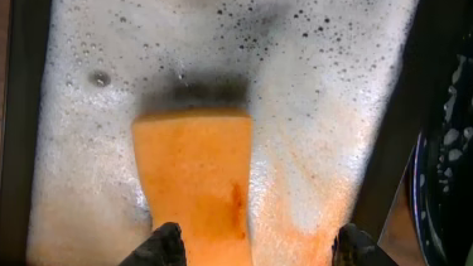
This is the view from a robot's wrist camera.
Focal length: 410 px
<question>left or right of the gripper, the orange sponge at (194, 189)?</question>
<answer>left</answer>
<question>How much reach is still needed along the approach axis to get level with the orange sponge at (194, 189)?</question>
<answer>3.5 inches</answer>
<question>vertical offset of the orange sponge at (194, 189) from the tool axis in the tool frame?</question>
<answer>down 2.1 inches</answer>
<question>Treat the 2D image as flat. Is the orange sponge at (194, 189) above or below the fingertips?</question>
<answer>above</answer>
